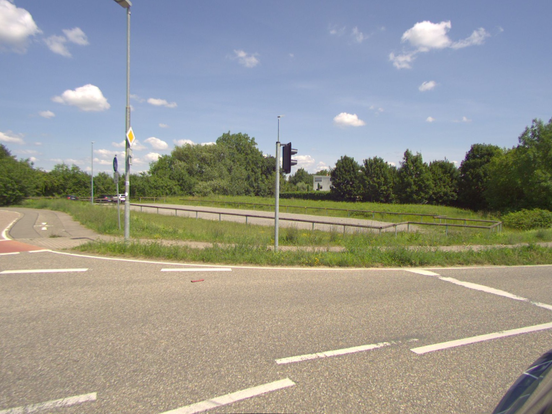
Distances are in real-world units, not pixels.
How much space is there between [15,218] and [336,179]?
217 feet

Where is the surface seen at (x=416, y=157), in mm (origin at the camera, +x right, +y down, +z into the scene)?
(24823, -8466, 62049)

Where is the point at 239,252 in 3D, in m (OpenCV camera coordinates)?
(-0.92, 1.10, 8.60)

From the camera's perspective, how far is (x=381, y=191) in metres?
69.7

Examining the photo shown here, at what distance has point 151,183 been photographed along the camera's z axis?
6828 cm

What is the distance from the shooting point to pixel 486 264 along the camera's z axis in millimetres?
9316

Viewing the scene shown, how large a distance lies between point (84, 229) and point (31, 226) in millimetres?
2381

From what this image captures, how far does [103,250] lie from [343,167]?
72499mm

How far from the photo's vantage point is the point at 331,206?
159 feet

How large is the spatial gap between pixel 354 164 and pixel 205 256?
72.7 m

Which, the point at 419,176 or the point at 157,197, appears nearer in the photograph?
the point at 419,176

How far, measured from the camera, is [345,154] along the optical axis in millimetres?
79630

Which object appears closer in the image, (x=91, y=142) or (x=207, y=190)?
(x=91, y=142)

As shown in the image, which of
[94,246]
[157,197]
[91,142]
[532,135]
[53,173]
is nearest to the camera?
[94,246]

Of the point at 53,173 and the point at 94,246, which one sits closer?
the point at 94,246

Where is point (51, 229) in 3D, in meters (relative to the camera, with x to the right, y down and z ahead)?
(-9.30, 0.92, 13.71)

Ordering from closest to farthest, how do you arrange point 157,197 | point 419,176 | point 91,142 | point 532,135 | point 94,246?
point 94,246 → point 532,135 → point 91,142 → point 419,176 → point 157,197

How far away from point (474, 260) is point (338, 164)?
70.6 metres

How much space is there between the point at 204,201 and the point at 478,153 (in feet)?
150

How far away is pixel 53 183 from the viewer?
53.3 m

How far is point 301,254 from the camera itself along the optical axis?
28.2ft

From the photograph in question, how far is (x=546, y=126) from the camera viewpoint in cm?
3562

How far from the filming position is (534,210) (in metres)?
31.3
